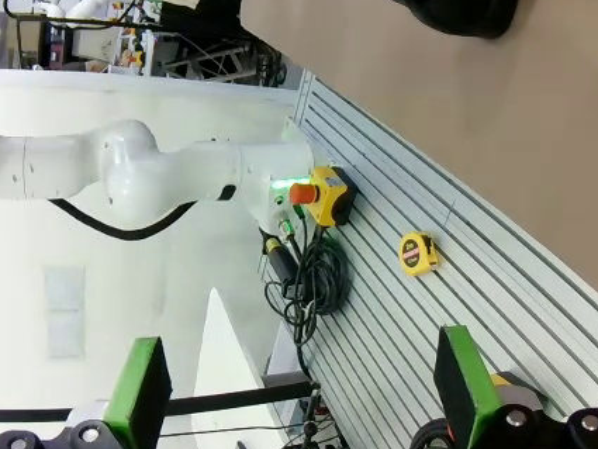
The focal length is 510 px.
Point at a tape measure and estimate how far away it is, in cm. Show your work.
Location: (420, 256)
Opposite edges: (411, 232), (424, 272)
Apparent size = √((424 − 411)² + (272 − 232)²) = 42 px
Actual size ≈ 5.9 cm
Depth = focal length × actual size / apparent size = 510 × 5.9 / 42 = 71.6 cm
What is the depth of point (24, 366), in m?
2.02
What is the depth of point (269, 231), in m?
1.03
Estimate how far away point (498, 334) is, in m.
0.56
